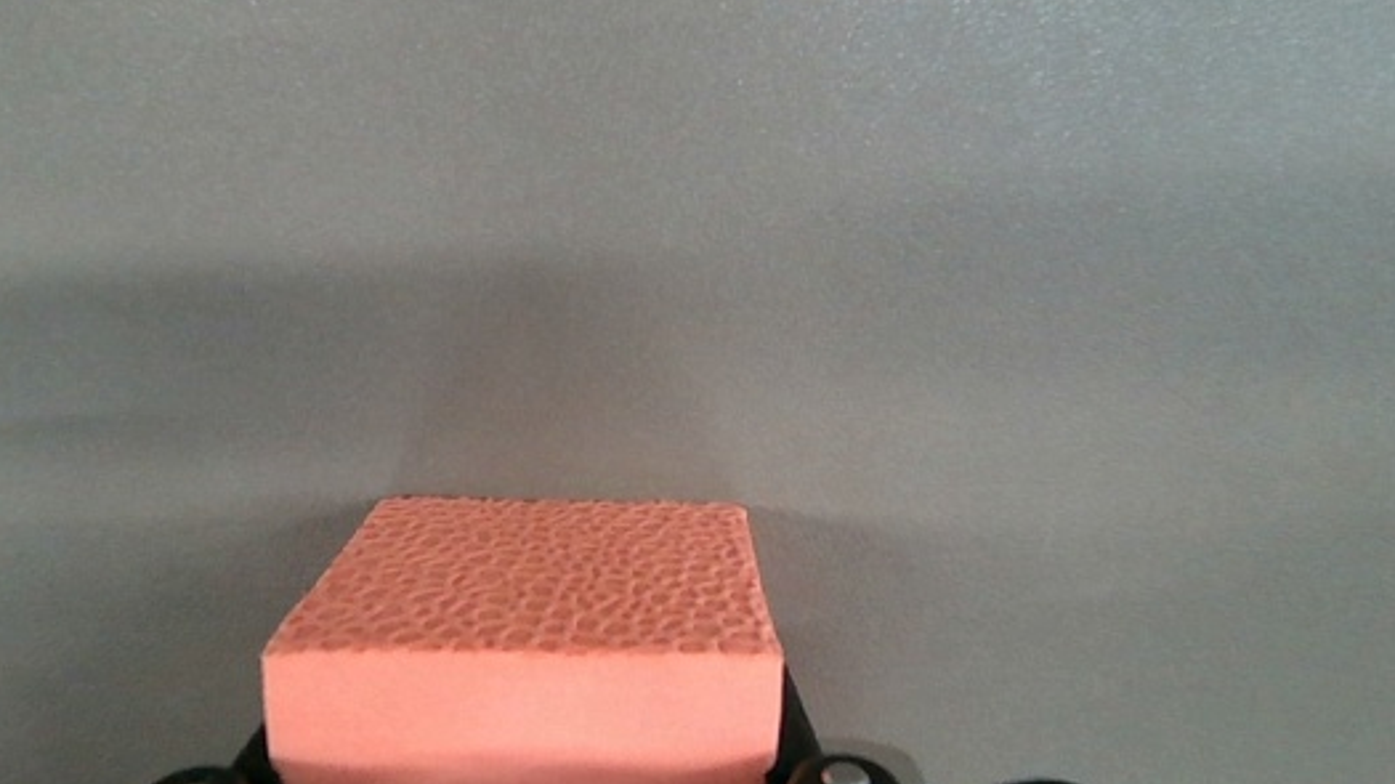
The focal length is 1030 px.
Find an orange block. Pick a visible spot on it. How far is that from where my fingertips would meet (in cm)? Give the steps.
Where the fingertips would meet: at (547, 681), depth ~ 16.4 cm
Orange block: at (522, 694), depth ~ 11.1 cm
Forward = object depth - fingertip depth = 11.1 - 16.4 = -5.3 cm
Right of the fingertips ~ 0.1 cm
Down from the fingertips ~ -1.8 cm
Distance = sqrt(forward**2 + right**2 + down**2) = sqrt((-5.3)**2 + 0.1**2 + (-1.8)**2) = 5.6 cm
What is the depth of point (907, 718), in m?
0.18
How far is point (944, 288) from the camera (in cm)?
16.4
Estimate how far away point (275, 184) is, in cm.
16.6
